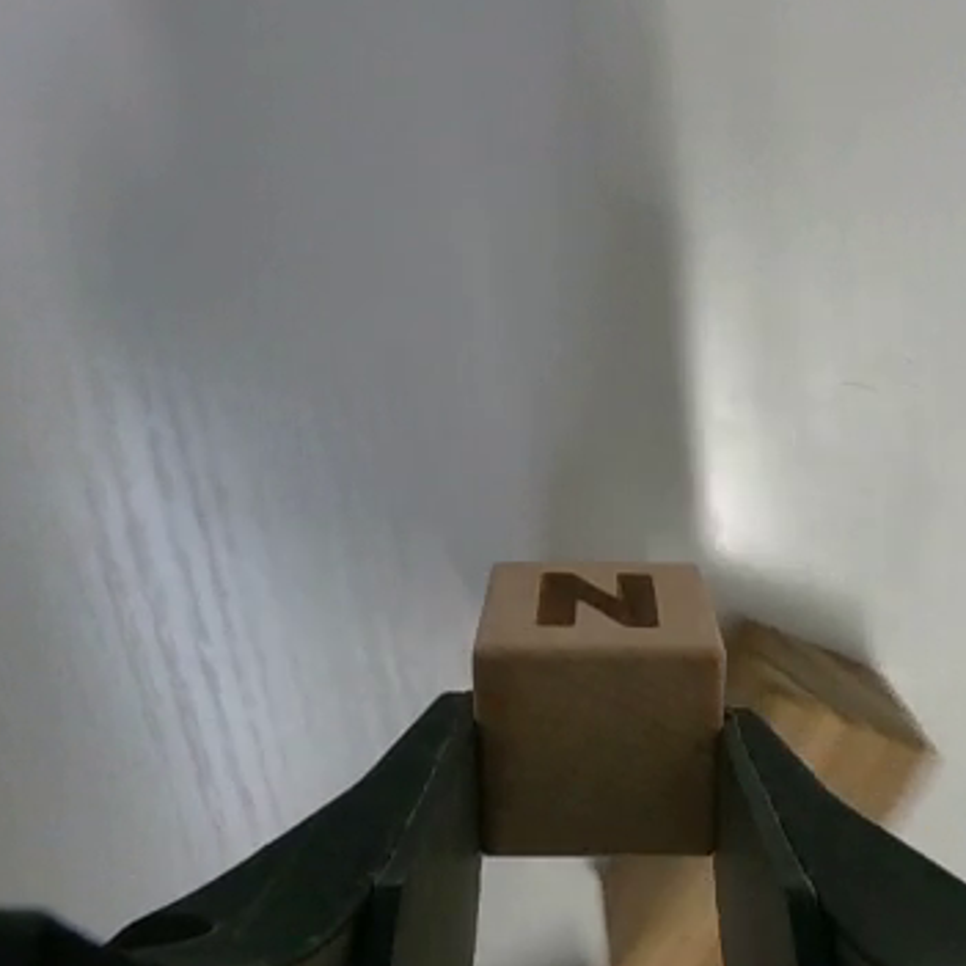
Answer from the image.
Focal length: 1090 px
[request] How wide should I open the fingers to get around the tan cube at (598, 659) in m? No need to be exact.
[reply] ~0.03 m
